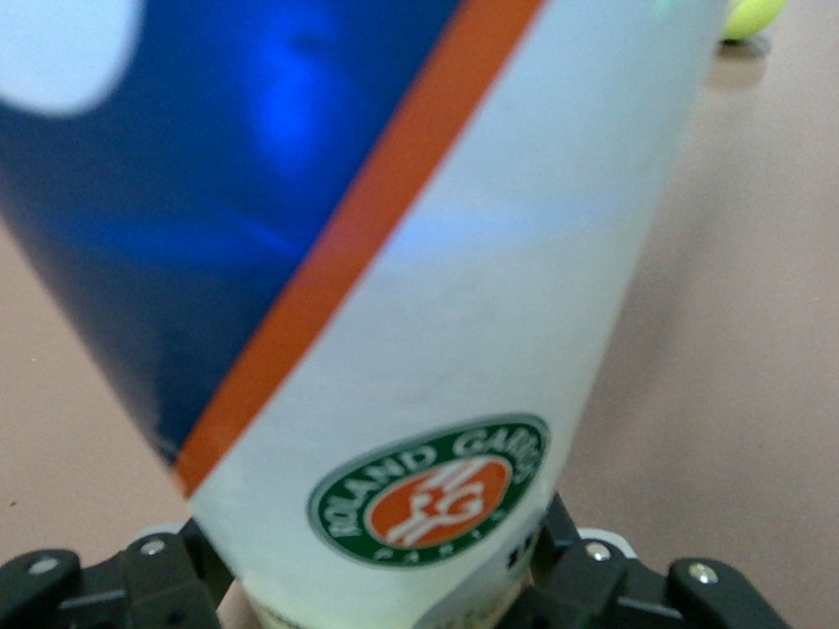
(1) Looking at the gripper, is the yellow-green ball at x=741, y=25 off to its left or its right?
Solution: right
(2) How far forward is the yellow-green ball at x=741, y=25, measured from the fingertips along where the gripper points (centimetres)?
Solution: 24.9 centimetres
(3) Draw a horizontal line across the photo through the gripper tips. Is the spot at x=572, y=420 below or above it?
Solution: above
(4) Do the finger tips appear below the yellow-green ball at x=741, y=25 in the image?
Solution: yes
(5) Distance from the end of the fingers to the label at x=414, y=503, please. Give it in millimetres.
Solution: 112 millimetres
